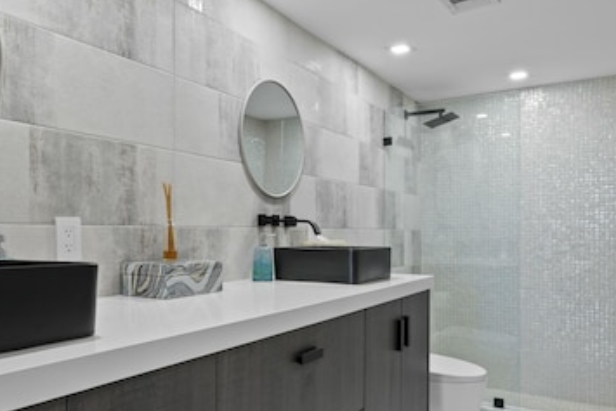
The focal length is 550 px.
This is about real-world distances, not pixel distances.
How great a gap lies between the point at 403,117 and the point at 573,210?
1.21 m

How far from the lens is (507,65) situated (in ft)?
10.9

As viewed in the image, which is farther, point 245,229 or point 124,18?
point 245,229

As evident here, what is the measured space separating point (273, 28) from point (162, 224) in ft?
3.73

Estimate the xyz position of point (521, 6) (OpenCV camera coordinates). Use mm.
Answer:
(926, -869, 2562)

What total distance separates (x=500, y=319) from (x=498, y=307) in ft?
0.25

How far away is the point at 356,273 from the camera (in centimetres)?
204

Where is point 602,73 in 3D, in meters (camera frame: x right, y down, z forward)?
(1.76, -0.78, 3.52)

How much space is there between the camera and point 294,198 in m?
2.58

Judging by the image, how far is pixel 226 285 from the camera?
6.62 ft

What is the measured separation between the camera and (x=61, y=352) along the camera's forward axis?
84cm

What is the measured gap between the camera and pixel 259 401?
4.11 ft

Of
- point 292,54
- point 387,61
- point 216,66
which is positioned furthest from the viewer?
point 387,61

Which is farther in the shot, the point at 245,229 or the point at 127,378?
the point at 245,229

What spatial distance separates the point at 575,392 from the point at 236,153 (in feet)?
8.62

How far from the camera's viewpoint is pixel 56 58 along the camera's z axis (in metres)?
1.50

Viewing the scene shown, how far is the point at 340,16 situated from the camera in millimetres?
2630

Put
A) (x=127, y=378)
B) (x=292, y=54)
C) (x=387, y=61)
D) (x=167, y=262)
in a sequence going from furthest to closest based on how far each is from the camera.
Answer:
1. (x=387, y=61)
2. (x=292, y=54)
3. (x=167, y=262)
4. (x=127, y=378)

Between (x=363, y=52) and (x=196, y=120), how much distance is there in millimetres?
1420

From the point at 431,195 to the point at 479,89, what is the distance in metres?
0.76

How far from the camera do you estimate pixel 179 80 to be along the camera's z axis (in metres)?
1.93

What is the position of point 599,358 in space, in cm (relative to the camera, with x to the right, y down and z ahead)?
(173, 92, 342)

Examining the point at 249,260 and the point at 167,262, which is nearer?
the point at 167,262
